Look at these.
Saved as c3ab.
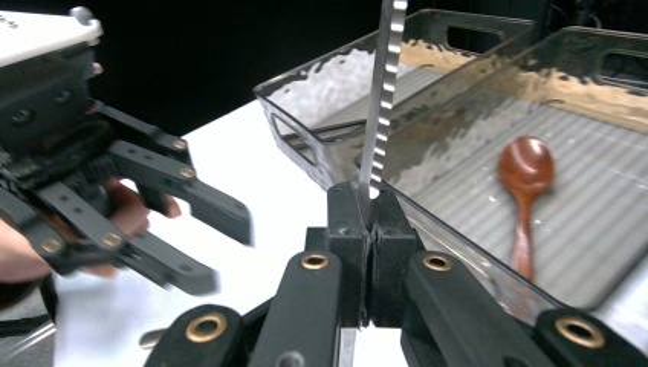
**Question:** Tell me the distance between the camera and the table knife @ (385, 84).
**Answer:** 7 cm

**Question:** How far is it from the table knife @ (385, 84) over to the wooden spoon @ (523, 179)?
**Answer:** 24 cm

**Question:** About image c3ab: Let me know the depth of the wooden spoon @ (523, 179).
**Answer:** 26 cm

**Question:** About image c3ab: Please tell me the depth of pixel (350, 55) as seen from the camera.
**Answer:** 41 cm

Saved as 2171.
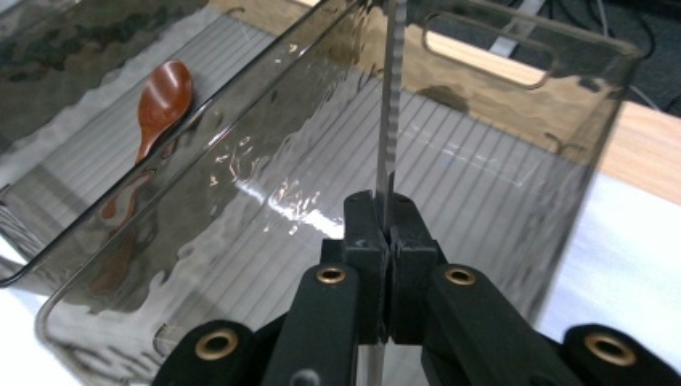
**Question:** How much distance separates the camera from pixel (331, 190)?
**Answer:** 23 cm

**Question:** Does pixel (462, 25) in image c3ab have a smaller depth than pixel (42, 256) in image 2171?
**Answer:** no

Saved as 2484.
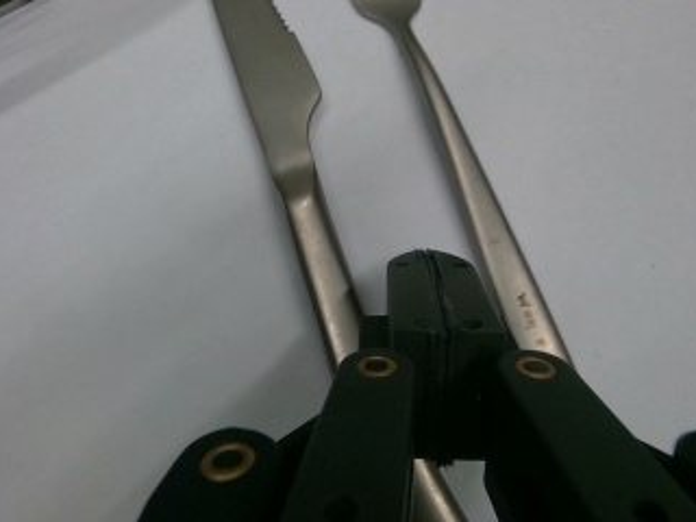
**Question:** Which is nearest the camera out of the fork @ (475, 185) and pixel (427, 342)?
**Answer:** pixel (427, 342)

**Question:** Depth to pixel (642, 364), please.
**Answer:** 11 cm

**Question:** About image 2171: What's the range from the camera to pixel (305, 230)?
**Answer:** 22 cm

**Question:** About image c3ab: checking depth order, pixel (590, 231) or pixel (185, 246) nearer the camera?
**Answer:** pixel (590, 231)

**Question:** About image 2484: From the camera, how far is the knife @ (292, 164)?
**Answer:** 13 cm

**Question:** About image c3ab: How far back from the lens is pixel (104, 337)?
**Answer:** 26 cm

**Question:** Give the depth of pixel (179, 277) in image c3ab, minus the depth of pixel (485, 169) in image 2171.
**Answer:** -9 cm

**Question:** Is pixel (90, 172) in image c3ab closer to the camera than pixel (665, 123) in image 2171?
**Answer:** yes

